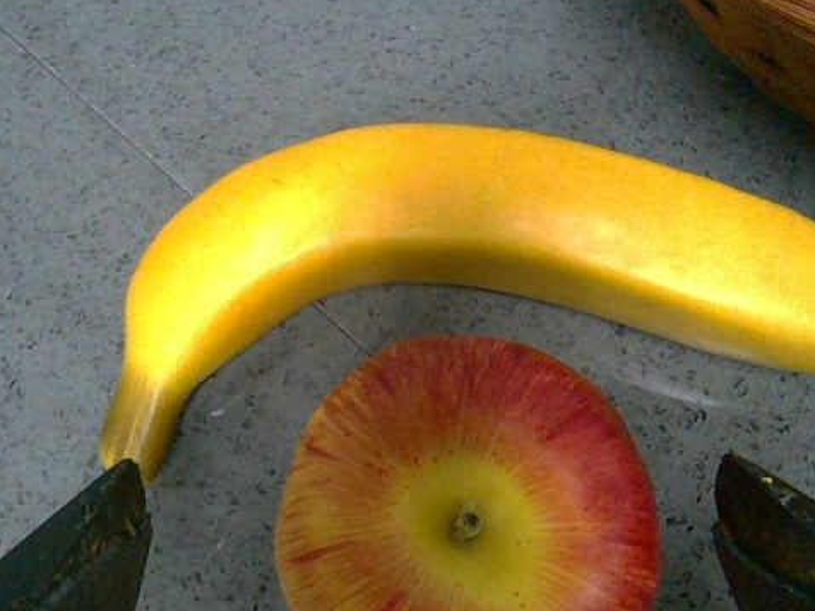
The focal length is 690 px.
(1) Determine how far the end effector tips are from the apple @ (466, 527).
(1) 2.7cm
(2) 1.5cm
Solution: 2
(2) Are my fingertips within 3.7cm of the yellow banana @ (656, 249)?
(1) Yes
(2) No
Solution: 2
